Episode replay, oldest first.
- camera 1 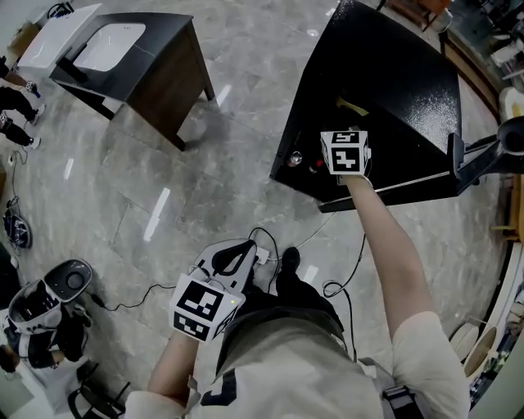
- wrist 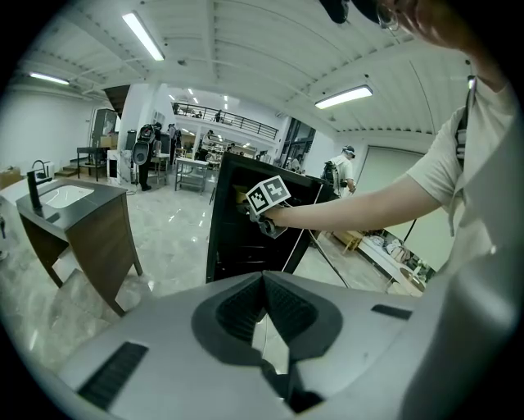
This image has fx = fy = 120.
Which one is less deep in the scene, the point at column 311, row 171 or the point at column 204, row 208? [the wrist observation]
The point at column 204, row 208
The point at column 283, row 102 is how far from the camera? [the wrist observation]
2.66 metres
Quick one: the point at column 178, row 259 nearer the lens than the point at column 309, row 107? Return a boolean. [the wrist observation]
True
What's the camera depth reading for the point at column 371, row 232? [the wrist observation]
2.35 metres
